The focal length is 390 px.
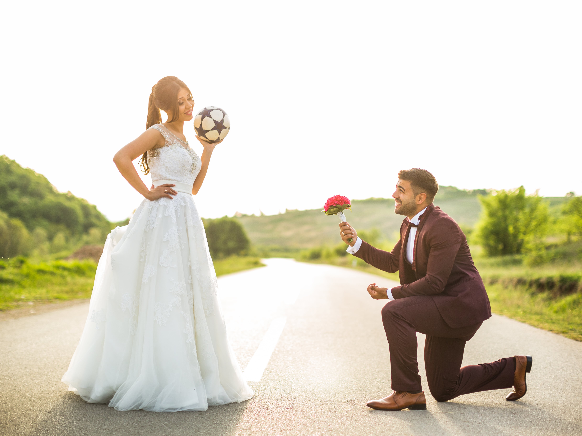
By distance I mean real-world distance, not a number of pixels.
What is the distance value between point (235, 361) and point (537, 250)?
89.2 feet

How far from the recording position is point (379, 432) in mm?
2392

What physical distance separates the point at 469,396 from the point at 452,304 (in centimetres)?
98

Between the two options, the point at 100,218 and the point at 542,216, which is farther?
the point at 100,218

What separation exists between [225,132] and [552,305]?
9495 mm

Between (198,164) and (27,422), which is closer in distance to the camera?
(27,422)

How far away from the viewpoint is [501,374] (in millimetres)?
3152

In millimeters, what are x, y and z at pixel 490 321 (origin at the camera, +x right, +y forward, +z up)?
(3671, 7174, -1908)

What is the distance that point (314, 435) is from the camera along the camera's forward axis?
7.59 feet

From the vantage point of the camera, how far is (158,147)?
3.20m

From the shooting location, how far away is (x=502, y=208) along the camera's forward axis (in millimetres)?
33384

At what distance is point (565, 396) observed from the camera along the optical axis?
10.3 feet

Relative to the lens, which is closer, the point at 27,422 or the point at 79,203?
the point at 27,422

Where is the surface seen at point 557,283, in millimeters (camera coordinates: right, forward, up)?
(7424, 10856, -1837)

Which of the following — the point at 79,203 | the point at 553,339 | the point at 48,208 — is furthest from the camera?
the point at 79,203

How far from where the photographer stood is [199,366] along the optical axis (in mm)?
2890

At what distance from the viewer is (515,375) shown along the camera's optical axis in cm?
312

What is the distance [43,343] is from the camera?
4579mm

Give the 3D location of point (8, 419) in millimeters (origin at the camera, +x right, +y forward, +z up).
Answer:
(-1740, 2373, -1243)

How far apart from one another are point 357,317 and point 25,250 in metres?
25.7

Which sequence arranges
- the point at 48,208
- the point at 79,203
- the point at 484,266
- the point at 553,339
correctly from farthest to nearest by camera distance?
the point at 79,203
the point at 48,208
the point at 484,266
the point at 553,339

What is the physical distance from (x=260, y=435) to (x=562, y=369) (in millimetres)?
3443

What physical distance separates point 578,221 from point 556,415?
22.0 m
